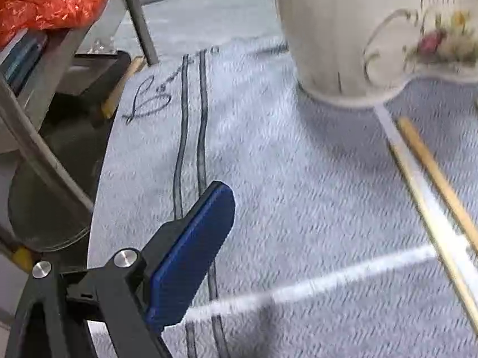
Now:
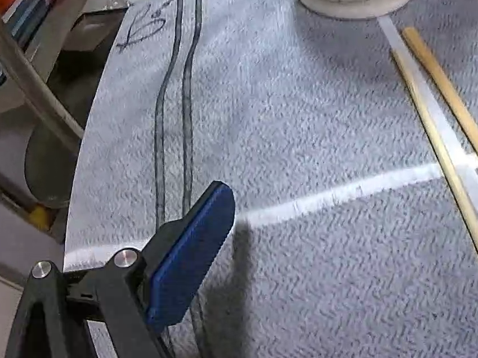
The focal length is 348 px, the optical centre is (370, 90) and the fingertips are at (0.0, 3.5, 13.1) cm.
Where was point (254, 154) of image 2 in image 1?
[272, 239]
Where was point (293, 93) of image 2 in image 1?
[302, 182]
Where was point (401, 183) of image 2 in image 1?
[402, 264]
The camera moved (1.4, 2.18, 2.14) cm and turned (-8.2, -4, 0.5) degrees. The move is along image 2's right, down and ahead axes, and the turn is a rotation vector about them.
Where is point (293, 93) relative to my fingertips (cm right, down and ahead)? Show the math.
Same point in image 1: (302, 182)
Lens distortion: too large to triangulate
Depth: about 16.3 cm
Right of the camera = (x - centre x) * depth / focal length = (293 - 370) * 16.3 / 348 = -3.6 cm
Down from the camera = (y - centre y) * depth / focal length = (93 - 90) * 16.3 / 348 = 0.1 cm
From the fingertips = (right, down, depth) - fingertips = (-3.6, 0.1, 16.3) - (0.0, 3.5, 13.1) = (-3.6, -3.4, 3.2) cm
Would the fingertips close on that exact spot? no
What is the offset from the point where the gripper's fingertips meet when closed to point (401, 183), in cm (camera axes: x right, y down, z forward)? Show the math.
Same point in image 1: (402, 264)
Lens distortion: too large to triangulate
Depth: about 13.3 cm
Right of the camera = (x - centre x) * depth / focal length = (401 - 370) * 13.3 / 348 = 1.2 cm
Down from the camera = (y - centre y) * depth / focal length = (183 - 90) * 13.3 / 348 = 3.6 cm
From the fingertips = (right, down, depth) - fingertips = (1.2, 3.6, 13.3) - (0.0, 3.5, 13.1) = (1.2, 0.1, 0.2) cm
Would the fingertips close on that exact spot? yes
